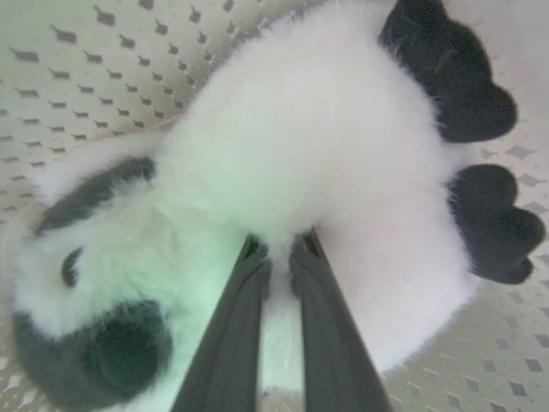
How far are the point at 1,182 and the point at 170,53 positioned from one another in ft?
0.359

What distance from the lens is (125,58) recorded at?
9.9 centimetres

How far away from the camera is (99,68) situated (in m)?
0.099

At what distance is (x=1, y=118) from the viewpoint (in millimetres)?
100

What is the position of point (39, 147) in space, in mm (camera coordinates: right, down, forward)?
(-107, -27, 128)

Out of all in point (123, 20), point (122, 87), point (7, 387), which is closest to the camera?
point (123, 20)

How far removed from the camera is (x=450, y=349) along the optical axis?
0.467ft

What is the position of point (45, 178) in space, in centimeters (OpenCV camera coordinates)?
(-11.6, -1.4, 14.3)

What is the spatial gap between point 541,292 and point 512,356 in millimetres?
33

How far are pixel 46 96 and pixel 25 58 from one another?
0.022 metres

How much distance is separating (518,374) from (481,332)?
0.86 inches

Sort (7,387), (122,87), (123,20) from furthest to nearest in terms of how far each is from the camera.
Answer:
(7,387), (122,87), (123,20)

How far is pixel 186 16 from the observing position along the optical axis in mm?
92

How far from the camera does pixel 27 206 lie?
16.6 cm

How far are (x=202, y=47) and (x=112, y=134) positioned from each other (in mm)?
70

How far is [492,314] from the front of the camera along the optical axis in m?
0.132

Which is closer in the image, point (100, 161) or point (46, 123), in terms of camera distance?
point (46, 123)

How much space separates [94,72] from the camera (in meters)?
0.099

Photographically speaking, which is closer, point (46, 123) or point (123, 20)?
point (123, 20)

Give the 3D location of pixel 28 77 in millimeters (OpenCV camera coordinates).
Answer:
(-79, -41, 89)

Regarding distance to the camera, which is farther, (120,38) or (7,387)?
(7,387)

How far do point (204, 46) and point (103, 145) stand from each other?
7.5 centimetres

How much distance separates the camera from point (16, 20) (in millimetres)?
69
